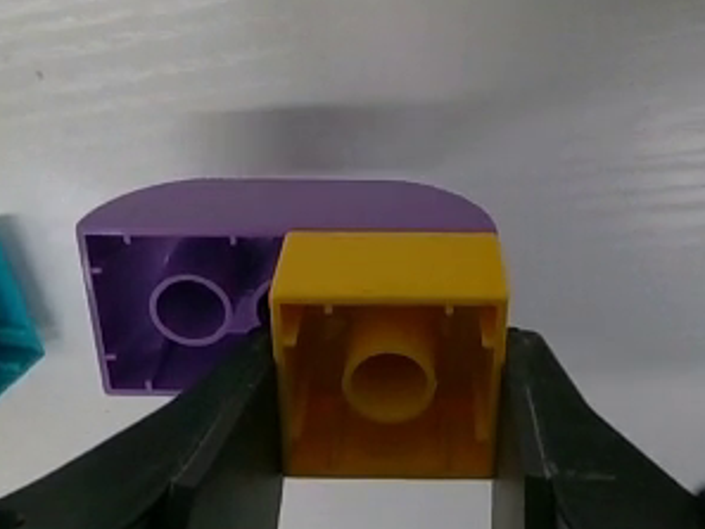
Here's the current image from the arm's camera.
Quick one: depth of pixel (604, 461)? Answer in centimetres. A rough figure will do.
That's 9 centimetres.
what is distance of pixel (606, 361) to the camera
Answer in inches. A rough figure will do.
I'd estimate 8 inches.
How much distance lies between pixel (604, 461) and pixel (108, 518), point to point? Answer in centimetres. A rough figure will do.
approx 5 centimetres
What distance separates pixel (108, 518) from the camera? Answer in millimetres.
77 millimetres, roughly.
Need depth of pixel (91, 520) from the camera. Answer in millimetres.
Close to 76 millimetres.
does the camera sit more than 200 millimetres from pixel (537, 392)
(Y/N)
N
